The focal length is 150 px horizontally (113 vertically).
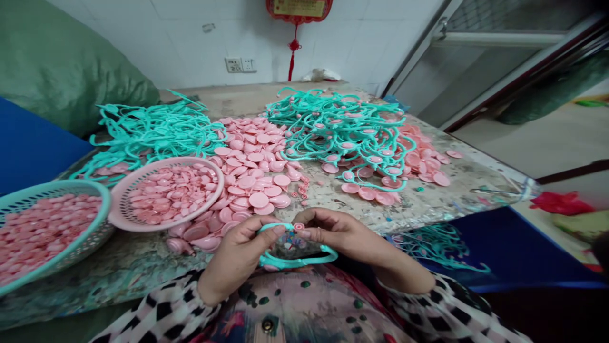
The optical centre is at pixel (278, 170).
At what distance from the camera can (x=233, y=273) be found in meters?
0.16

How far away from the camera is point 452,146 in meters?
0.56

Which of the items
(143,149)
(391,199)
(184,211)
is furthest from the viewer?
(143,149)

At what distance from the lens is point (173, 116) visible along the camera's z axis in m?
0.57

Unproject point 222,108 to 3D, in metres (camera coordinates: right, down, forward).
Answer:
(-0.278, -0.404, 0.739)

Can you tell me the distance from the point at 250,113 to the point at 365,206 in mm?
679

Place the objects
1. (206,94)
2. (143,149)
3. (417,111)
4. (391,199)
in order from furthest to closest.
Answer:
(417,111) → (206,94) → (143,149) → (391,199)

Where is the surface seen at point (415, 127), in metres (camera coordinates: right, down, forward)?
(0.492, -0.203, 0.539)

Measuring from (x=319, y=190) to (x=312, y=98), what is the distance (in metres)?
0.46

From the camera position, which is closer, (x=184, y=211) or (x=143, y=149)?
(x=184, y=211)

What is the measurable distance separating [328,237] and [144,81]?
928mm

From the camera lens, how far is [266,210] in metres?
0.34

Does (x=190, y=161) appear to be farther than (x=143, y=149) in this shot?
No

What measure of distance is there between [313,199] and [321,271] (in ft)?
0.61

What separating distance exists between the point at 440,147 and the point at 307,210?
0.66m

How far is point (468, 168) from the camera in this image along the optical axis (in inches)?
18.86

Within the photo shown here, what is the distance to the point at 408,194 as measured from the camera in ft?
1.32

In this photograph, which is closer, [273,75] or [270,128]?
[270,128]

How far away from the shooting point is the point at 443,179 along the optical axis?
435 mm

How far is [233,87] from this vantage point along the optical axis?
0.99 meters

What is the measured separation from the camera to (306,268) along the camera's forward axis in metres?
0.27

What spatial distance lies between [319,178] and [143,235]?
0.46 m

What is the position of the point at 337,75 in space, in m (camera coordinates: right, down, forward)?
(0.408, -0.878, 1.046)
